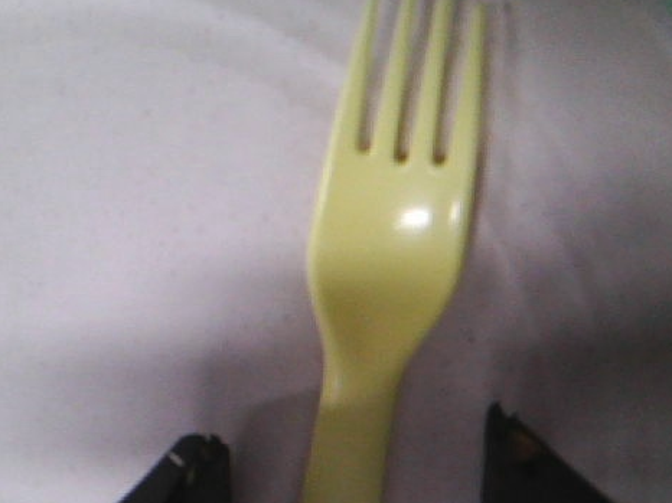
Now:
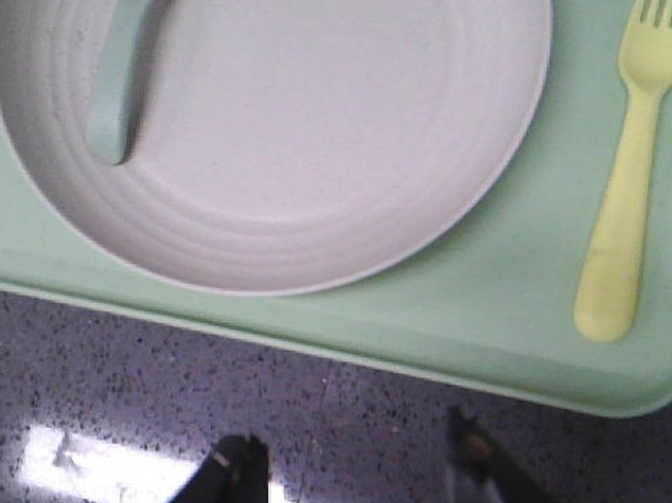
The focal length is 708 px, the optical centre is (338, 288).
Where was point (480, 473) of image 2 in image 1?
on the gripper
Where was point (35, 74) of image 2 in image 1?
out of view
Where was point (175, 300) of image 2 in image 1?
out of view
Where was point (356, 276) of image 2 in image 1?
out of view
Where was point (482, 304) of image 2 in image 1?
out of view
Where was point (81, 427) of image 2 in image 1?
out of view
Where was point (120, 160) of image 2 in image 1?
out of view
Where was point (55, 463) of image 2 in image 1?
out of view
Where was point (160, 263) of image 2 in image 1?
out of view
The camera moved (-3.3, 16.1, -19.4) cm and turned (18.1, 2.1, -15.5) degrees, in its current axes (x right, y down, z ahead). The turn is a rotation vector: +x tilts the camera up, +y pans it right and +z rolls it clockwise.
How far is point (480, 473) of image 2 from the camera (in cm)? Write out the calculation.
Same point in image 1: it moves with the camera, so can't triangulate
Estimated depth ≈ 9.5 cm
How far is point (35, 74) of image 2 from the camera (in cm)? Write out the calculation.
Same point in image 1: out of view, so can't triangulate
Estimated depth ≈ 30.3 cm
